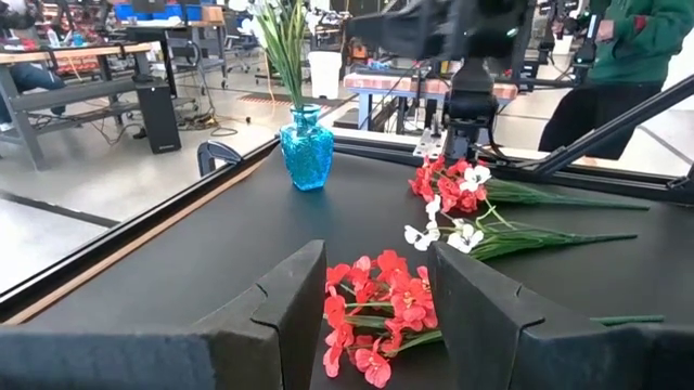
closer to camera (the blossom at (466, 237) vs the red flower at (372, 364)) = the red flower
the blue vase real width = 7.7 cm
the blue vase maximum length = 12.2 cm
